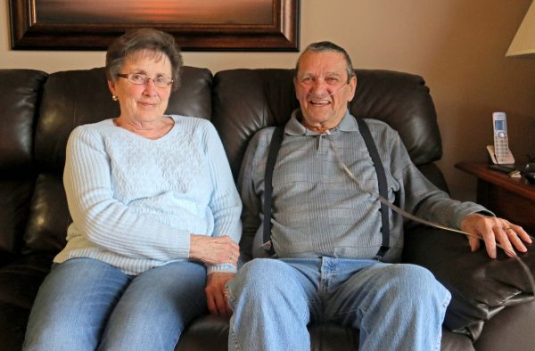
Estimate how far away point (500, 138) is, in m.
1.87
